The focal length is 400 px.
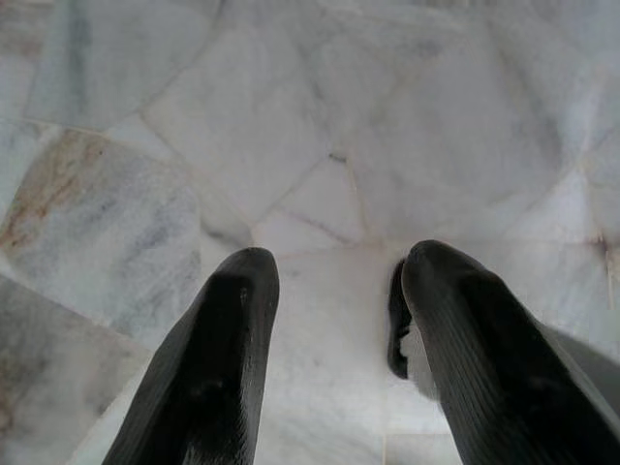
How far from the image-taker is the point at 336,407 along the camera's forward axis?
26.63 inches

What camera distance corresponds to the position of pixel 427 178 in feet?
2.284

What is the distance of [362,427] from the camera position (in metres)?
0.670

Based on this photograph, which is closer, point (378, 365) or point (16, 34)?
point (378, 365)

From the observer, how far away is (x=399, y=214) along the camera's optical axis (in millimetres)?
694

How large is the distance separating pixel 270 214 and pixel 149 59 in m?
0.417

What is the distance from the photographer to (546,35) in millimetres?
706

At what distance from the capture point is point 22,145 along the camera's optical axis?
0.782 metres

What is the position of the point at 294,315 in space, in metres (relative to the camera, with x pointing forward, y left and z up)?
(0.693, 0.036, -0.145)

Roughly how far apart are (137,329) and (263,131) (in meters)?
0.433

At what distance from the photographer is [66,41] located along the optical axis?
2.747ft

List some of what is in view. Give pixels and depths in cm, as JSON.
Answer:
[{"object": "floor", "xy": [320, 115], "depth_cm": 72.2}]

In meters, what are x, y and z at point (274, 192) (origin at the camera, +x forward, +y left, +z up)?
(0.716, 0.073, 0.074)

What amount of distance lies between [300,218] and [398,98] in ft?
0.924

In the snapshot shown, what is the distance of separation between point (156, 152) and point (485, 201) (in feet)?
2.007

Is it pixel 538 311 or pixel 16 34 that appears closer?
pixel 538 311

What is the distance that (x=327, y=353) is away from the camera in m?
0.684
